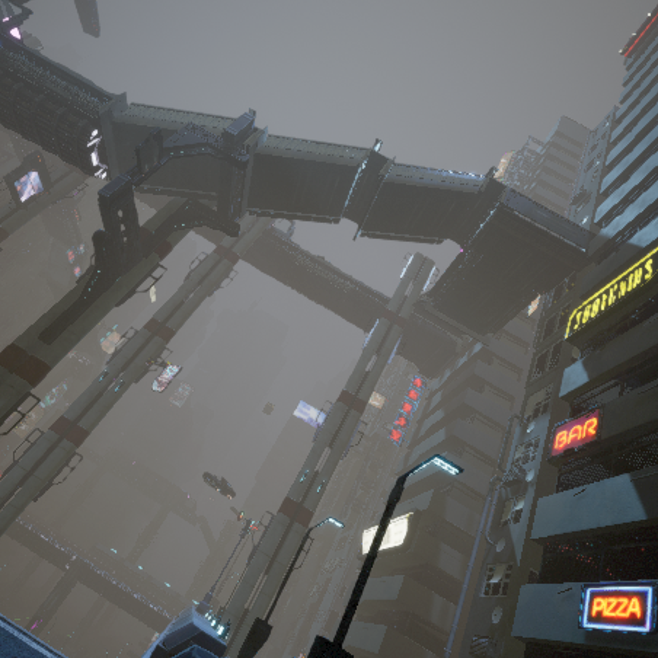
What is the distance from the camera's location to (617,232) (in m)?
22.5

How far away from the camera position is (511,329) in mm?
42582

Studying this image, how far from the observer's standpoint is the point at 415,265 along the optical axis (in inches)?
1758

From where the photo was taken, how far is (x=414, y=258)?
45.2 m

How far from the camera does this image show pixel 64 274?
2661 inches

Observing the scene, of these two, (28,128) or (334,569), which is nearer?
(28,128)

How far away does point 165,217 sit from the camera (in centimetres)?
2710

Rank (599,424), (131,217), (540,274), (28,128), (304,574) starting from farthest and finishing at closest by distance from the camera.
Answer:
(304,574), (540,274), (28,128), (131,217), (599,424)

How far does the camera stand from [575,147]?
198 feet

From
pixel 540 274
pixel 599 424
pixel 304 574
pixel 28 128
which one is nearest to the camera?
pixel 599 424

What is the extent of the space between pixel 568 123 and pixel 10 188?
6628 cm

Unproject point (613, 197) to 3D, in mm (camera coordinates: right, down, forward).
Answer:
(15591, -7299, 25231)

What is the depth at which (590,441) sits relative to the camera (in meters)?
15.9

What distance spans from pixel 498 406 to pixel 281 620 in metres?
47.7

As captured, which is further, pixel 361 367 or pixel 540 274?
pixel 361 367

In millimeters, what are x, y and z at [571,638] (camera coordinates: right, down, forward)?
(6268, 7952, 12518)

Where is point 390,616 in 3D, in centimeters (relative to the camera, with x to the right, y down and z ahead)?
(419, 1937, 3270)

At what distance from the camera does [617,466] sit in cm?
1469

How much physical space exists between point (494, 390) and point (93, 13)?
47674 millimetres

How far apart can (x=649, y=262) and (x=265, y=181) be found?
61.4ft

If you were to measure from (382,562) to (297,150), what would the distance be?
3071 cm

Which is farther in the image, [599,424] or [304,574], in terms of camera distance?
[304,574]

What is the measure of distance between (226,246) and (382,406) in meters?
37.9
